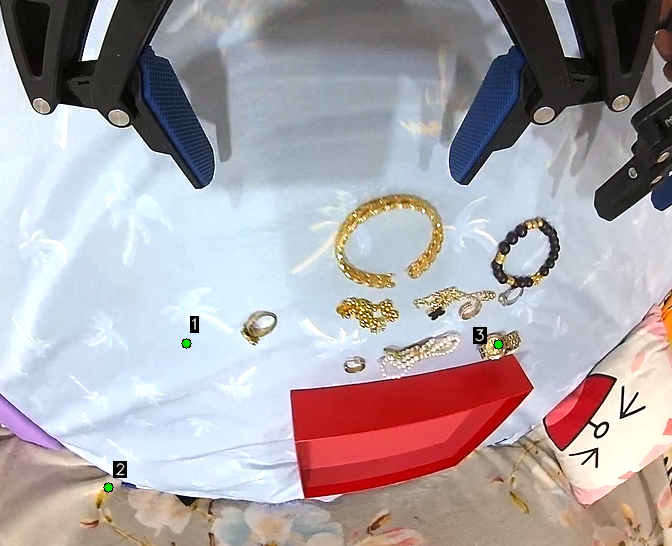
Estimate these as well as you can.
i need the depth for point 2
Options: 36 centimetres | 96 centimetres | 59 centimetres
36 centimetres
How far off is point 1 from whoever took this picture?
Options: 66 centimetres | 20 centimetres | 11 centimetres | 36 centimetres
20 centimetres
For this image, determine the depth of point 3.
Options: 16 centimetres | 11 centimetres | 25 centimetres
25 centimetres
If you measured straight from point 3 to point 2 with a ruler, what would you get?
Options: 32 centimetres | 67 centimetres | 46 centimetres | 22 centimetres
67 centimetres
